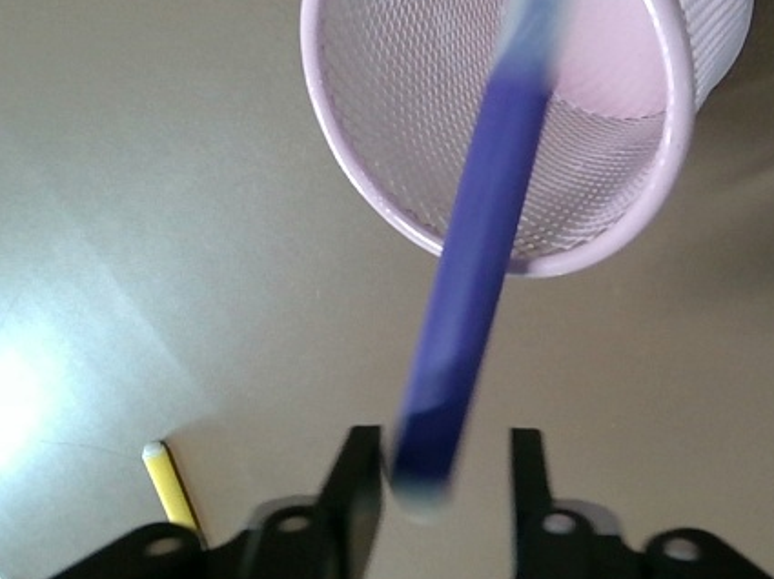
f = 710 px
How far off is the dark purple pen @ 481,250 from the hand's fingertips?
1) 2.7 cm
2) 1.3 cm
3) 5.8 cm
3
